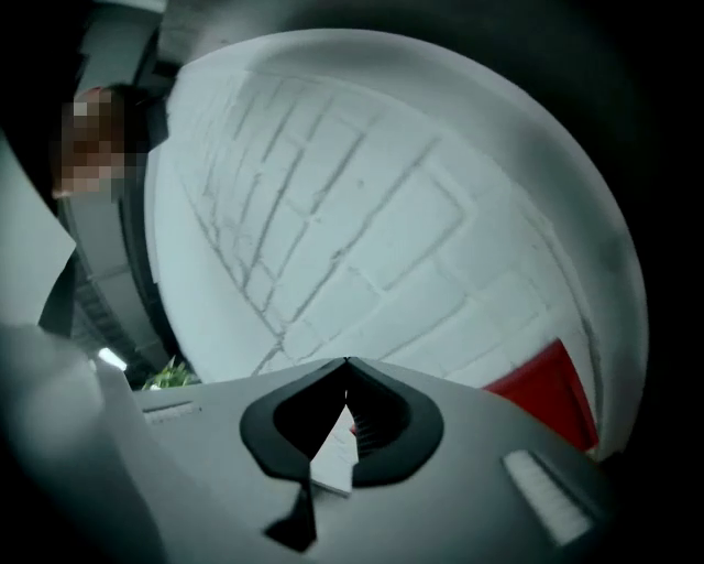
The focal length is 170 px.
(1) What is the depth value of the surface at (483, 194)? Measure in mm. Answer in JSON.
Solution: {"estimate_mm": 116}
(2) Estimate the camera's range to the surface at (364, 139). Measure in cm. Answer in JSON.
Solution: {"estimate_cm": 14.2}
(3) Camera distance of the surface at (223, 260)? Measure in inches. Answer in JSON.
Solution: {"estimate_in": 12.2}
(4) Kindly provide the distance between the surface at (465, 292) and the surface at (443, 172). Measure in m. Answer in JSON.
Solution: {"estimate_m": 0.115}
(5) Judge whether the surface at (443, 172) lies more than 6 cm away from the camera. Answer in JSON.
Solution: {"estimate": true}
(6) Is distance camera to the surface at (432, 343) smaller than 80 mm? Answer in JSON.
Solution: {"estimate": false}
